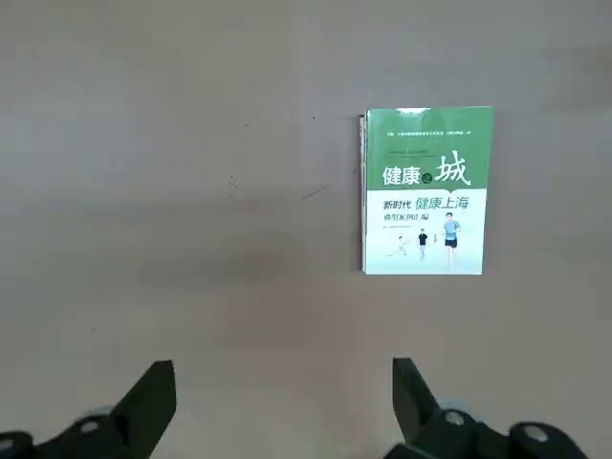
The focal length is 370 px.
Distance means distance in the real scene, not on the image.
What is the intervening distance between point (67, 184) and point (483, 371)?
0.753 meters

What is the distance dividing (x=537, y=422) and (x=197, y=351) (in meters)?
0.606

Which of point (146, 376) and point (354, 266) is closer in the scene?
point (146, 376)

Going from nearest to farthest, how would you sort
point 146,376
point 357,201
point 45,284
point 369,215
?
point 146,376
point 369,215
point 357,201
point 45,284

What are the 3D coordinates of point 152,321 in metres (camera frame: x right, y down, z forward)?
(-0.264, 0.155, 0.629)

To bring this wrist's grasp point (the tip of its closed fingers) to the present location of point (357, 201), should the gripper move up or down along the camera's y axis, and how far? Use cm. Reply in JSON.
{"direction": "up", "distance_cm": 10.1}

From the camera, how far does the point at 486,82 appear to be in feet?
1.762

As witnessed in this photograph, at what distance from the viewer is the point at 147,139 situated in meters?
0.569

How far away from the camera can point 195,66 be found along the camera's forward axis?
1.793ft

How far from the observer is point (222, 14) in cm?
53.1

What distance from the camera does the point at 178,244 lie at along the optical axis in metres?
0.601

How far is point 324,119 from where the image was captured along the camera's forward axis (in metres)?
0.555

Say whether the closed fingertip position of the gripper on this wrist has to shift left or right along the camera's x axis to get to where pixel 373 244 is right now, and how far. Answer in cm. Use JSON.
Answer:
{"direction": "right", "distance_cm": 10.6}

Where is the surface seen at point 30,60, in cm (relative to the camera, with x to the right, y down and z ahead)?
(-41.5, -25.6, 55.1)

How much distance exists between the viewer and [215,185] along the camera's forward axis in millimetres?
581

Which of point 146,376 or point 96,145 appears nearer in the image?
point 146,376

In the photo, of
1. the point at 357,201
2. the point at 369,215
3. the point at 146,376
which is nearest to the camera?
the point at 146,376

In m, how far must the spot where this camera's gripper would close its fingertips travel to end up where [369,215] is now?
0.404

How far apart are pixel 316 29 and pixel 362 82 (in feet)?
0.329

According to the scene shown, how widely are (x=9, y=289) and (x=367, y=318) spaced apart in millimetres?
609

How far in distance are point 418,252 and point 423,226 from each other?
4.1cm

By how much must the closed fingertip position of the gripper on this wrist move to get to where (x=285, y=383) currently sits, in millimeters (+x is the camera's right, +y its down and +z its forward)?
(-30, 212, 488)

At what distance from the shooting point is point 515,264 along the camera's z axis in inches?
23.17

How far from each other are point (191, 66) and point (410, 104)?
0.330 metres

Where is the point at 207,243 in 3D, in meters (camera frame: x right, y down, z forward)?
(-0.162, 0.020, 0.599)

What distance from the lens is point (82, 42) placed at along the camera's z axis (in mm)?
544

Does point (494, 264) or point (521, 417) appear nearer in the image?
point (494, 264)
